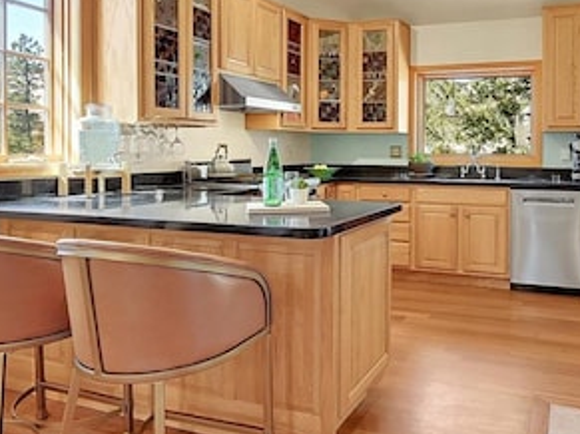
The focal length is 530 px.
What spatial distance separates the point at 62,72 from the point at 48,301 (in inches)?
70.6

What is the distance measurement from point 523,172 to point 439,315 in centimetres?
197

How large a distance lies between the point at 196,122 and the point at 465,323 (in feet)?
7.45

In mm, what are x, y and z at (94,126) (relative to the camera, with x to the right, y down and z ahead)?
(-1035, -518, 3197)

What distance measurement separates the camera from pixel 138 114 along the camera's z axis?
3302 mm

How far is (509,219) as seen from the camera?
423cm

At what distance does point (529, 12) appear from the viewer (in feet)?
14.6

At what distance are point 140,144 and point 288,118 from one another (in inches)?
65.5

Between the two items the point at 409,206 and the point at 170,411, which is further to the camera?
the point at 409,206

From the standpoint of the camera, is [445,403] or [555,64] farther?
[555,64]

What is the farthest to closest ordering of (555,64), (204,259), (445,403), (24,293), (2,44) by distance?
(555,64)
(2,44)
(445,403)
(24,293)
(204,259)

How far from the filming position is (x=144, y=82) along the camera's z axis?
10.8ft

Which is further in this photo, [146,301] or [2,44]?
[2,44]

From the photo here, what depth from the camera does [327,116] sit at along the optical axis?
5229 mm

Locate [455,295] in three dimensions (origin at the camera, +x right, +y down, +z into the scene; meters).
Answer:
(1.33, 0.62, 4.10)

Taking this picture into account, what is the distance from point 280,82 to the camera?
4689 mm

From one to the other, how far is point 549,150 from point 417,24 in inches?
71.6

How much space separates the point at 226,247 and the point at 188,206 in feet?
1.73

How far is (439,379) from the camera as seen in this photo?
265 cm

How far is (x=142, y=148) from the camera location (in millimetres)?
3626

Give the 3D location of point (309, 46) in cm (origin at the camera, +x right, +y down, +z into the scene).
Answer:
(22, -164, 503)

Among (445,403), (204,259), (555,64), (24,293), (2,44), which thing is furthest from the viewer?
(555,64)

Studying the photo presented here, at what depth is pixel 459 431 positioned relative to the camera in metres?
2.19
